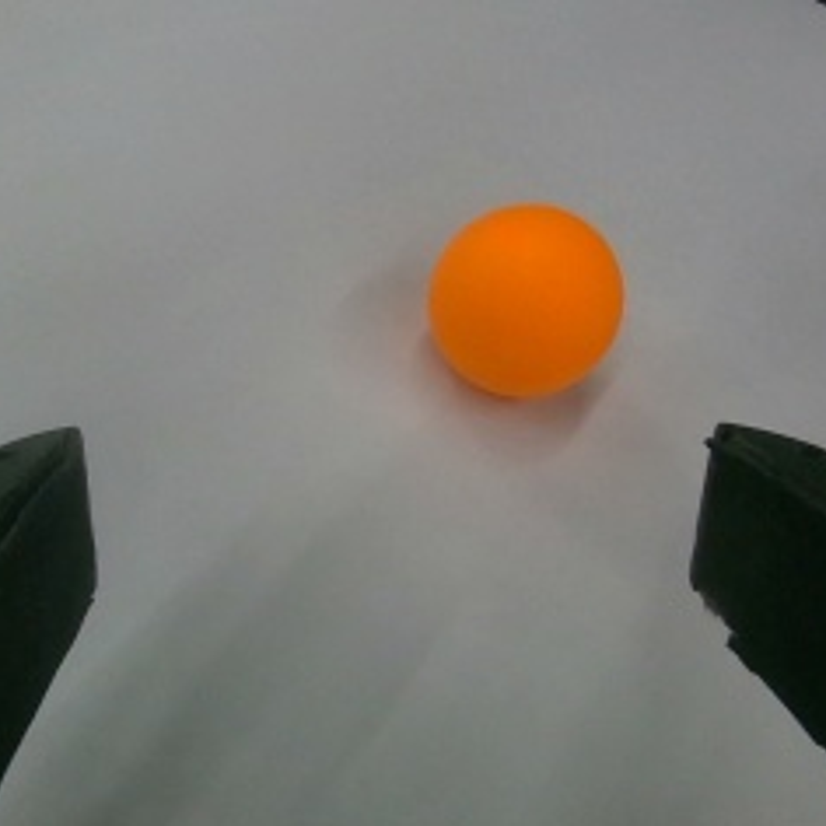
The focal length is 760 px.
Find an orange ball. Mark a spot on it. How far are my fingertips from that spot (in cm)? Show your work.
Where the fingertips would meet: pixel (383, 470), depth ~ 11.4 cm
Orange ball: pixel (526, 278), depth ~ 14.5 cm
Forward = object depth - fingertip depth = 14.5 - 11.4 = 3.1 cm
Right of the fingertips ~ 3.0 cm
Down from the fingertips ~ -3.5 cm
Straight-line distance = sqrt(forward**2 + right**2 + down**2) = sqrt(3.1**2 + 3.0**2 + (-3.5)**2) = 5.6 cm
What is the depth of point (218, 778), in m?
0.12
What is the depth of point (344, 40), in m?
0.25
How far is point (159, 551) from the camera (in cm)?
13.8
